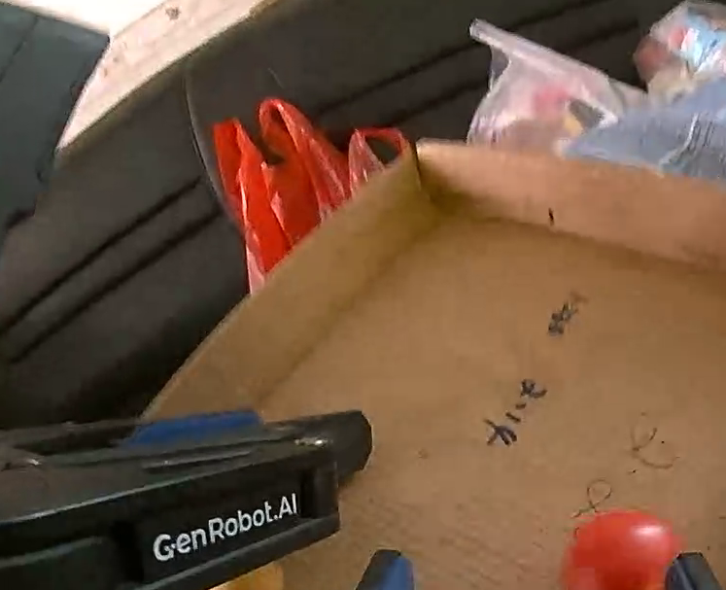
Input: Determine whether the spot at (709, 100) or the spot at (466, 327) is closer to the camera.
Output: The spot at (466, 327)
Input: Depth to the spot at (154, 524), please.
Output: About 7.7cm
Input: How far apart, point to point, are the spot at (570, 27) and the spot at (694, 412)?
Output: About 96.4cm
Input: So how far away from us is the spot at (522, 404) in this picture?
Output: About 19.2cm
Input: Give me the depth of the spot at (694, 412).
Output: About 16.2cm
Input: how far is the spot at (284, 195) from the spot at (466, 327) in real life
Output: About 74.3cm
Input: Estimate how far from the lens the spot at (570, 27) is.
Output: About 94.2cm
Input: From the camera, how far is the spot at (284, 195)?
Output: About 93.4cm
